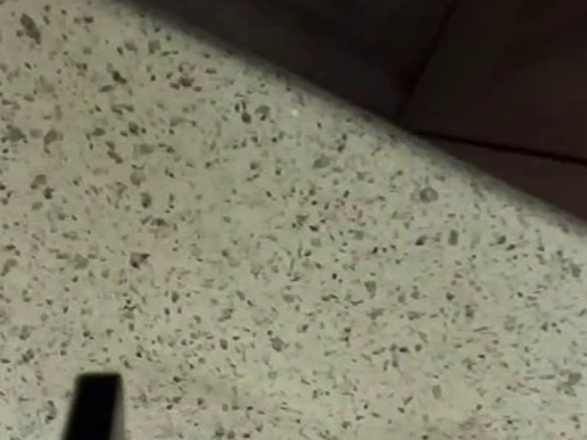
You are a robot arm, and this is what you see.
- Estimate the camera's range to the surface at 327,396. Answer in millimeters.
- Around 448 mm
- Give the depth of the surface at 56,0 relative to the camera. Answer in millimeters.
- Around 407 mm
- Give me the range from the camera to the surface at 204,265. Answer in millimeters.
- Around 431 mm
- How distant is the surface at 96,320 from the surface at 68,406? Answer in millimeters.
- Around 42 mm
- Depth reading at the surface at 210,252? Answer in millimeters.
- Around 430 mm
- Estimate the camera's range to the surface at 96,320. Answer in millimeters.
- Around 426 mm
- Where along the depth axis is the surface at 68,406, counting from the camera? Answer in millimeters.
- Around 429 mm
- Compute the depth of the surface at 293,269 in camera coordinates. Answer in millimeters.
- Around 438 mm
